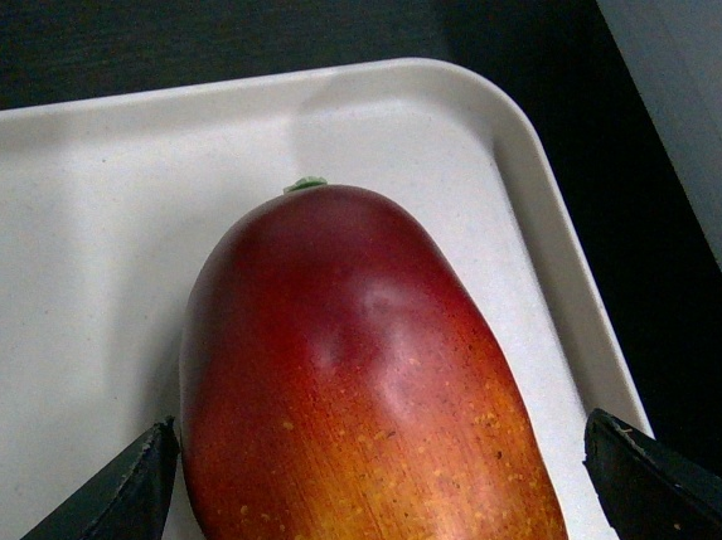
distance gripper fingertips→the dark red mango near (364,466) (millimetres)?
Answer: Approximately 30 millimetres
